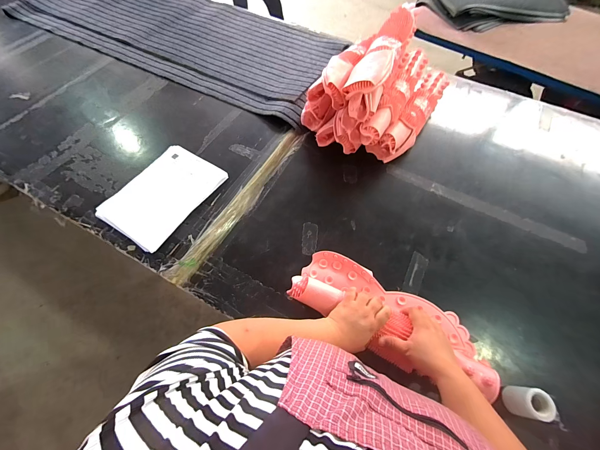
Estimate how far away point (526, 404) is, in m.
0.469
